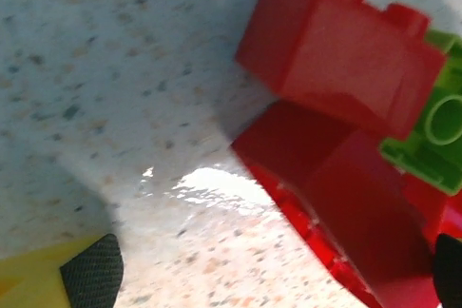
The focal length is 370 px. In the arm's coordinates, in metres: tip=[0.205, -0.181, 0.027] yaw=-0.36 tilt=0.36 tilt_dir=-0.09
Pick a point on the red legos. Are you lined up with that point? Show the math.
Red legos: pixel (338, 64)
Where the gripper would land: (255, 214)
Gap right in the image ≈ 0.008 m
Gap up in the image ≈ 0.051 m
Image right, in the arm's axes = (cos(yaw), sin(yaw)) = (cos(-0.36), sin(-0.36)) = (0.936, -0.352)
Image up, in the arm's axes = (-sin(yaw), cos(yaw)) = (0.352, 0.936)
Move = gap right * image right + gap up * image up = 0.008 * (0.936, -0.352) + 0.051 * (0.352, 0.936) = (0.025, 0.045) m
Goal = tip + move = (0.205, -0.181) + (0.025, 0.045) = (0.230, -0.136) m
Length of the move = sqrt(0.025^2 + 0.045^2) = 0.051 m
Lined up (within 0.02 m)? 0.051 >= 0.02, so no
